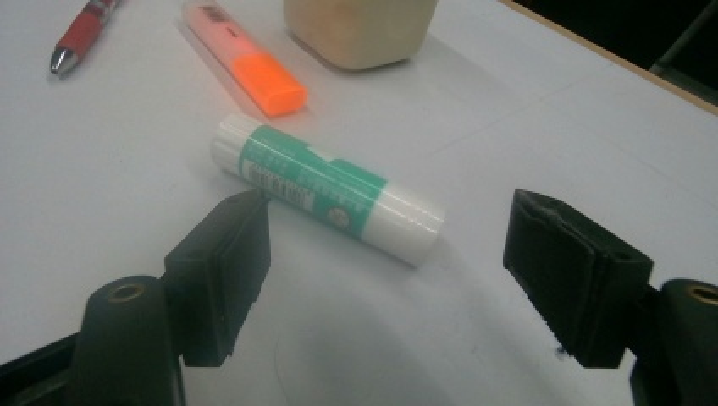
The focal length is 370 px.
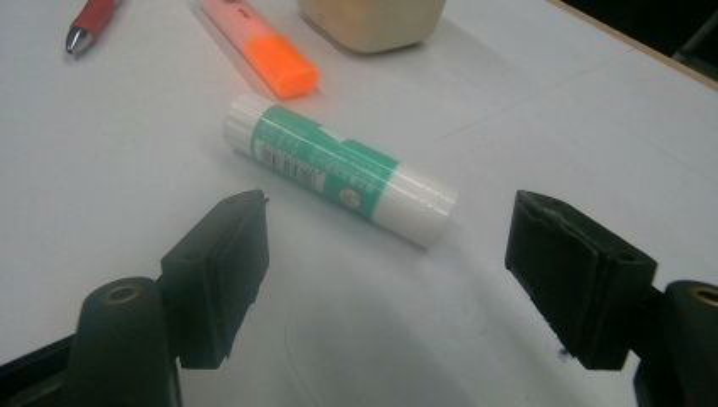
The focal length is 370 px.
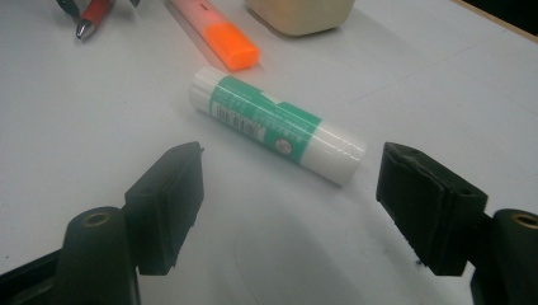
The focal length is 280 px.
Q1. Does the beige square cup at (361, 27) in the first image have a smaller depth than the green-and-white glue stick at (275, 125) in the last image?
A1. no

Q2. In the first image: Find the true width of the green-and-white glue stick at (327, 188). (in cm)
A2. 2.3 centimetres

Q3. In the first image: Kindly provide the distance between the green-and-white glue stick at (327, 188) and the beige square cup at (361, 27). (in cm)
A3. 12.2 centimetres

